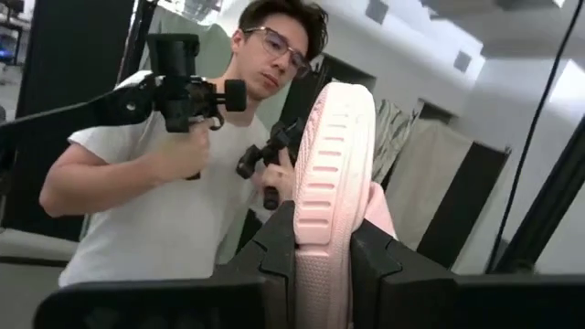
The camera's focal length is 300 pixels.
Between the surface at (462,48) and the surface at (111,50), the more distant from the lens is the surface at (462,48).
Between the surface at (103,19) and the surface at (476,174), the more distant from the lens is the surface at (476,174).
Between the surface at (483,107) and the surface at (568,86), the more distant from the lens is the surface at (483,107).
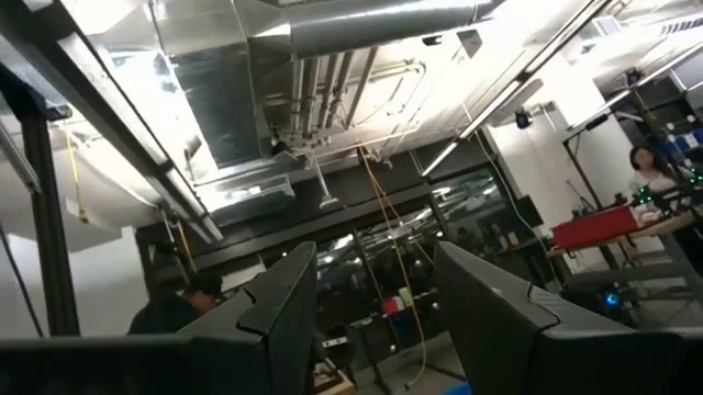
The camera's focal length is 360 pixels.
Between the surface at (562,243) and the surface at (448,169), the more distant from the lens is the surface at (448,169).
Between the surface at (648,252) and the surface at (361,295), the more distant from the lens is the surface at (361,295).
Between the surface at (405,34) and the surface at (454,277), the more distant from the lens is the surface at (405,34).
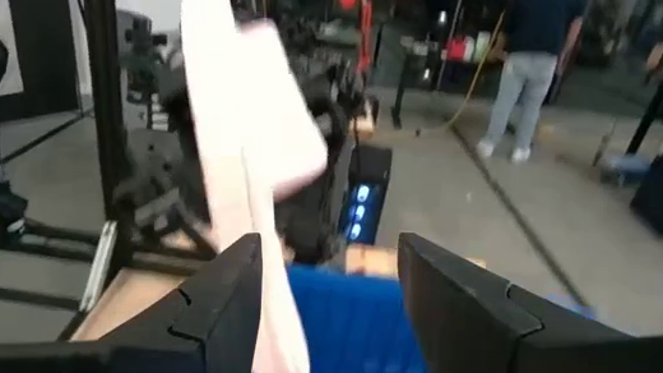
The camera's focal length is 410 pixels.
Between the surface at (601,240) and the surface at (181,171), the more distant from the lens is the surface at (601,240).
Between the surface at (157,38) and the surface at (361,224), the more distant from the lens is the surface at (361,224).
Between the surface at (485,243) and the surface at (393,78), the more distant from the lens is the surface at (393,78).
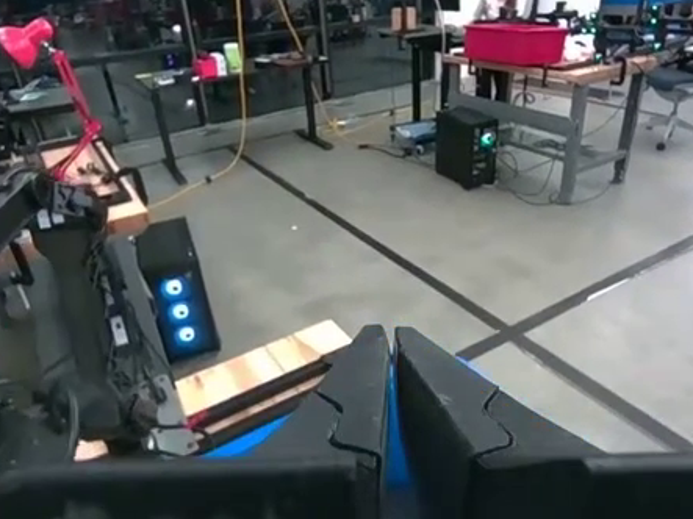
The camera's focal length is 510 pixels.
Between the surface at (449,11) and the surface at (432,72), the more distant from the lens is the surface at (432,72).
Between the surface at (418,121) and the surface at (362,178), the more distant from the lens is the surface at (418,121).
